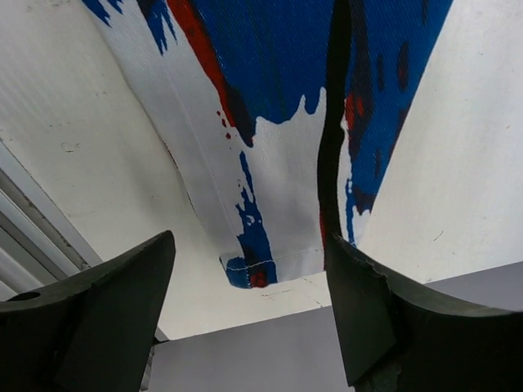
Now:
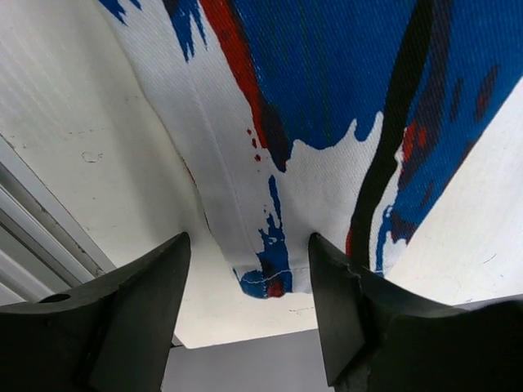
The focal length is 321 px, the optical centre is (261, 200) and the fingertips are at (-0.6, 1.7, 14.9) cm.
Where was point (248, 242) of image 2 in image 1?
[229, 224]
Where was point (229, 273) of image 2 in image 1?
[215, 260]
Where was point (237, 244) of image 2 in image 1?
[220, 228]
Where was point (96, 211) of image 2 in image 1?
[75, 198]
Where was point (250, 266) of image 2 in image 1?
[233, 253]
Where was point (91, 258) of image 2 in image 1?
[76, 252]
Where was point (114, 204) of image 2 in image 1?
[94, 191]
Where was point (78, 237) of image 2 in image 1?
[63, 229]
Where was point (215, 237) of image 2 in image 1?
[199, 218]
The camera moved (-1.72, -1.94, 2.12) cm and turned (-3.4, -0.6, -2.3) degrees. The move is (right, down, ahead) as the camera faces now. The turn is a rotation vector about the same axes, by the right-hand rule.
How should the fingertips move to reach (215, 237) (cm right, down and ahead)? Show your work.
Match in image 1: (199, 218)
Lens distortion: small
Corrected for the turn = (199, 218) rotated by (3.4, 0.6, 2.3) degrees = (202, 196)
Shift in y = 196 - 237 = -41 px
Pixels from centre = 196 - 200 = -4 px
Depth = (focal length × move down - pixels from centre × move ahead) / shift = (321 × (-1.94) - (-4) × 2.12) / (-41) = (-622.74 - (-8.48)) / (-41) = -614.26 / (-41) = 15.0 cm
Right of the camera = (x - centre x) × depth / focal length = (215 - 261) × 15.0 / 321 = -2.1 cm
Down from the camera = (y - centre y) × depth / focal length = (237 - 200) × 15.0 / 321 = 1.7 cm
Offset = (right, down, depth) - fingertips = (-2.1, 1.7, 15.0) - (-0.6, 1.7, 14.9) = (-1.5, 0.0, 0.1) cm
Between the fingers? yes
